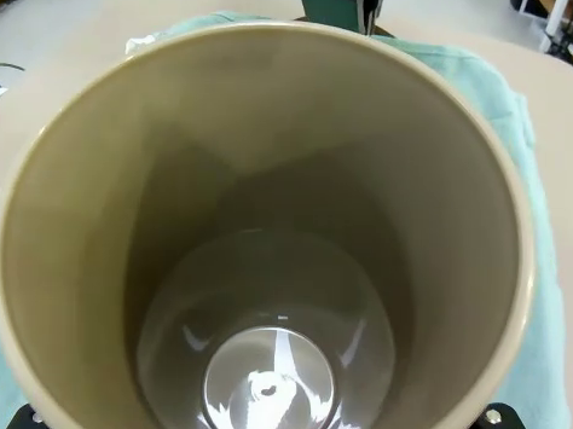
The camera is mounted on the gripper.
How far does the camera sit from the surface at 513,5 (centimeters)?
Somewhere near 248.6 centimeters.
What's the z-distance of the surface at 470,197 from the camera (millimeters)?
It's about 91 millimeters away.
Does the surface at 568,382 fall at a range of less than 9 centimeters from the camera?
No
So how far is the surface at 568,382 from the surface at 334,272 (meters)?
Approximately 0.178 meters.
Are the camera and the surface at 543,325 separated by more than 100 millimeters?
Yes
